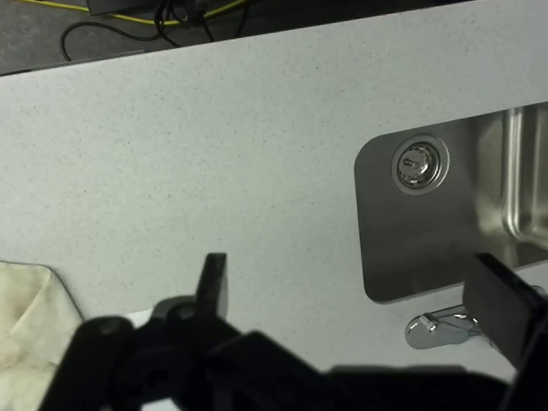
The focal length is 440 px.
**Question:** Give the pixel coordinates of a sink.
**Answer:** column 408, row 239

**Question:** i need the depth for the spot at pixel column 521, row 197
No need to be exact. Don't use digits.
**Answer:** eight hundred nineteen millimetres

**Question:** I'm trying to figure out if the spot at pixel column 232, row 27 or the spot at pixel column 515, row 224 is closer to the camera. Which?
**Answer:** the spot at pixel column 515, row 224

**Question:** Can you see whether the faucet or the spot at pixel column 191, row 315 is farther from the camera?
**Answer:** the faucet

